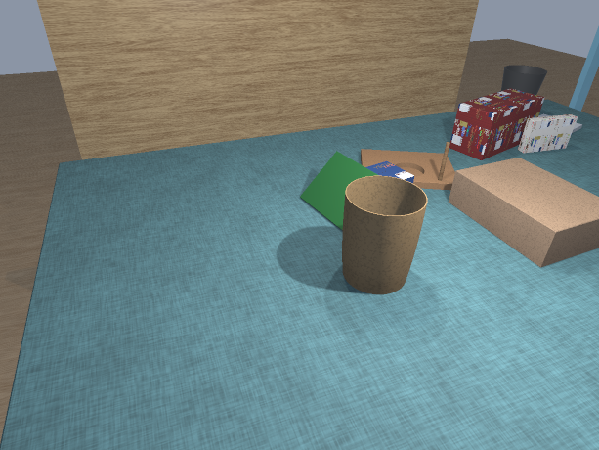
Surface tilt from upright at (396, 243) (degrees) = 1
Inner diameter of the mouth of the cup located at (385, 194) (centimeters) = 9
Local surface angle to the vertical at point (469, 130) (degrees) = 0
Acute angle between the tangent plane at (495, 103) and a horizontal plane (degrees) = 0
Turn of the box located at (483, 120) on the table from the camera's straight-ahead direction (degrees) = 52
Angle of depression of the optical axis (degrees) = 34
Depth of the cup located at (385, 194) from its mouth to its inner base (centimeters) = 10
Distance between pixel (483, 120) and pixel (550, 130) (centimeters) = 16
